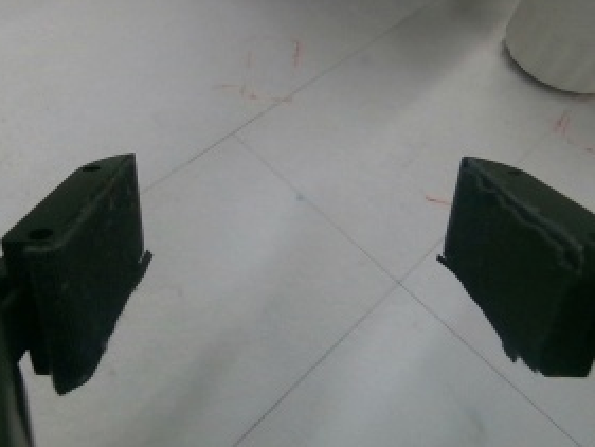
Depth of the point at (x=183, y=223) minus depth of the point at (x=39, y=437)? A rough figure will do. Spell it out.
Four centimetres.
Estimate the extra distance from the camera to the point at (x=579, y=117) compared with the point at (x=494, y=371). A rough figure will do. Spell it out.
Seven centimetres.
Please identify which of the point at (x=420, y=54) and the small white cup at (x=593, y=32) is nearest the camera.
The small white cup at (x=593, y=32).
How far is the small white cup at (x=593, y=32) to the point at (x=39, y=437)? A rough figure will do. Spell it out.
Twenty-five centimetres.
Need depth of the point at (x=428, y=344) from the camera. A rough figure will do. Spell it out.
Sixteen centimetres.
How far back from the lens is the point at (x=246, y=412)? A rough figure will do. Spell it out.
Fourteen centimetres.
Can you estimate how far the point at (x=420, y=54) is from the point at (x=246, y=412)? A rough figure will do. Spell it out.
Nineteen centimetres.
